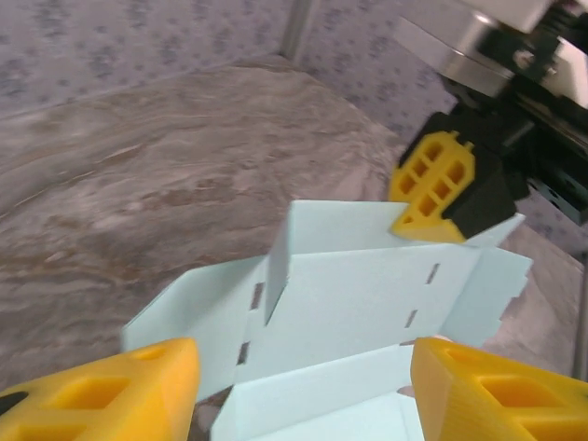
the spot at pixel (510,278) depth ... 28.3 cm
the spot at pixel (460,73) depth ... 13.5 cm
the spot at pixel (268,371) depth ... 24.9 cm
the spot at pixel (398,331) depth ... 29.6 cm
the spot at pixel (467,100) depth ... 19.2 cm
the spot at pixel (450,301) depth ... 30.9 cm
